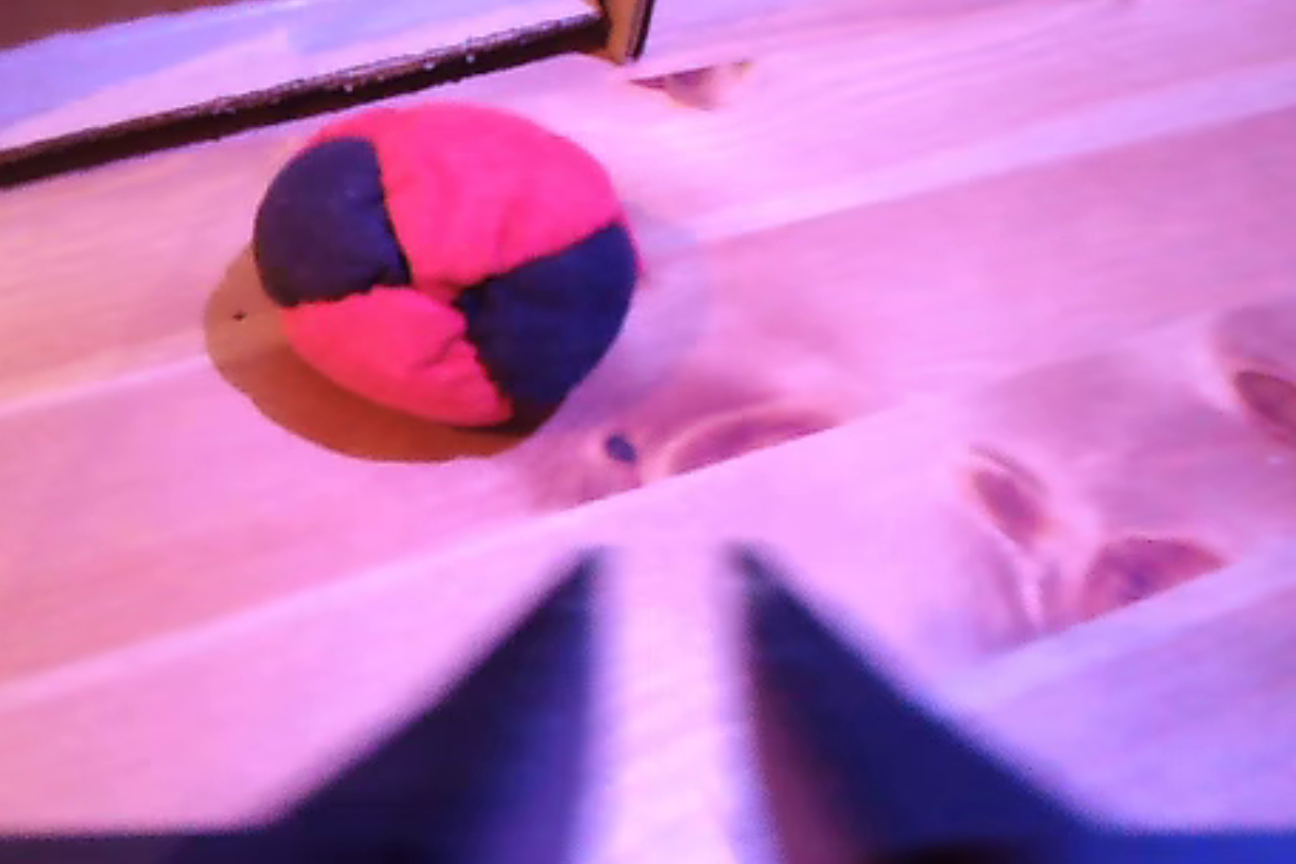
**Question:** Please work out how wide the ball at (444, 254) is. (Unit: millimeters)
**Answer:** 59 millimeters

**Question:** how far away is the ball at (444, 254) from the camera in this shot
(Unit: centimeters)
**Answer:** 18.8 centimeters

